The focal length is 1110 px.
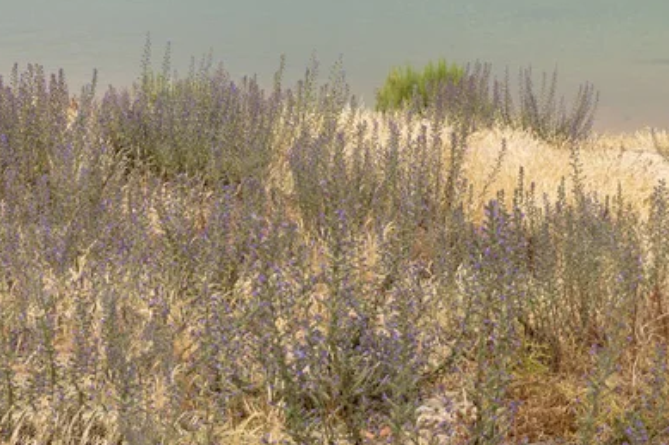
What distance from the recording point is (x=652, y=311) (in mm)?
4298

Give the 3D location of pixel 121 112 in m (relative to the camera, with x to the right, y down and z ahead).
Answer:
(-1.34, -0.69, 6.91)

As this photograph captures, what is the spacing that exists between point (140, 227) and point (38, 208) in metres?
1.09

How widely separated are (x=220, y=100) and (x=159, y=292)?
313 cm

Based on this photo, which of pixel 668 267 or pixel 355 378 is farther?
pixel 668 267

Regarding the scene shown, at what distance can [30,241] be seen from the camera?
4506 millimetres

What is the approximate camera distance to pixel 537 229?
16.2ft

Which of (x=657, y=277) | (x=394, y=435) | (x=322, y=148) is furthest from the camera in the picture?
(x=322, y=148)

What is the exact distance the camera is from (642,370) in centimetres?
398

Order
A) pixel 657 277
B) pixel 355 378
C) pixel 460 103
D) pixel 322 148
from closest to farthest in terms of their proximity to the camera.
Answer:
pixel 355 378
pixel 657 277
pixel 322 148
pixel 460 103

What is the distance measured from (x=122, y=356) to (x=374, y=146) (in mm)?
3385

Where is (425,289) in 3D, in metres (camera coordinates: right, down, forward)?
(0.37, 0.27, 4.58)

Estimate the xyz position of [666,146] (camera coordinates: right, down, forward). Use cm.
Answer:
(298, -68, 1019)

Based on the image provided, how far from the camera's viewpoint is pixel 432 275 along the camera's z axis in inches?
194

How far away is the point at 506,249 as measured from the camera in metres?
3.11

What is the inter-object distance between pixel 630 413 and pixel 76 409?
1.68 meters

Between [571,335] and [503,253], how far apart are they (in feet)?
4.20

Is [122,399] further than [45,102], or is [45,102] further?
[45,102]

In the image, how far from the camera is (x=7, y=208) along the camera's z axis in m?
5.06

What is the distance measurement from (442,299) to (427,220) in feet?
4.66

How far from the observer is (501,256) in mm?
2878

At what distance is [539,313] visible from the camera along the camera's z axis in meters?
4.15

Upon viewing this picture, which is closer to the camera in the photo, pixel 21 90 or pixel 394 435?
pixel 394 435
